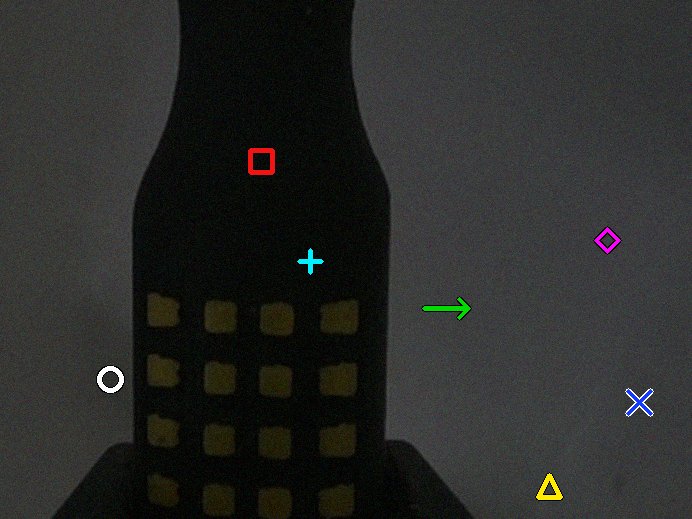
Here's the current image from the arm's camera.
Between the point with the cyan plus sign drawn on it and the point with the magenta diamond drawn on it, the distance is 14.3 cm.
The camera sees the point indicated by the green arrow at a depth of 20.8 cm.
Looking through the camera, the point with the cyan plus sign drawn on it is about 7.1 cm away.
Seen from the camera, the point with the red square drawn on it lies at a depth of 7.2 cm.
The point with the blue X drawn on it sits 20.6 cm from the camera.
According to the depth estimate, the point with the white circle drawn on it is 22.8 cm from the camera.
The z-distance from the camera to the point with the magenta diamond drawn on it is 20.0 cm.
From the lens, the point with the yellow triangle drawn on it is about 20.9 cm away.
